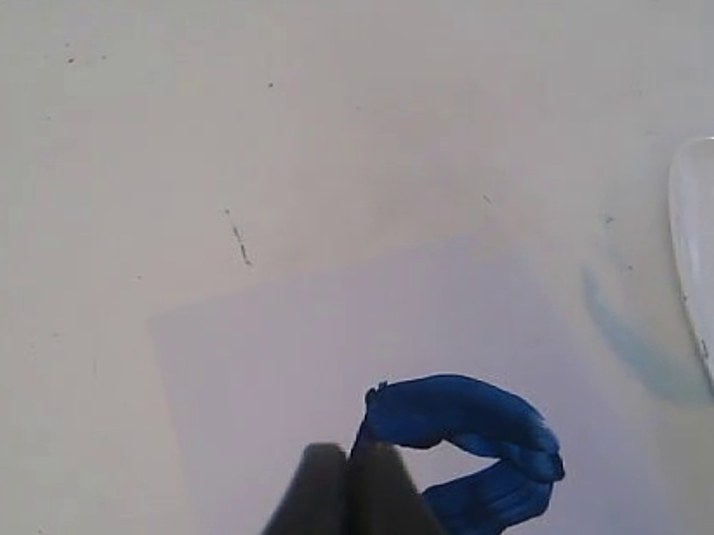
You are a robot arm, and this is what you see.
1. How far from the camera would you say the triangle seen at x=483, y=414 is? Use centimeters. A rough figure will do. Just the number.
44
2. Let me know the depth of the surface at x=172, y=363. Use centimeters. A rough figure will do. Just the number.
45
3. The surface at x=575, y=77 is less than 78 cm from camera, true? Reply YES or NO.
YES
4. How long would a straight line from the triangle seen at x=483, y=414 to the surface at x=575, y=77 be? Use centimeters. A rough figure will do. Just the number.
28
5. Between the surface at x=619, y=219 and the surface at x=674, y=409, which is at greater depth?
surface at x=619, y=219
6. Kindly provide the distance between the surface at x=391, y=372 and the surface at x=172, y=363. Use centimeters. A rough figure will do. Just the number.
12
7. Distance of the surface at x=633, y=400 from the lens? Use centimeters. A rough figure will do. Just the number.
45
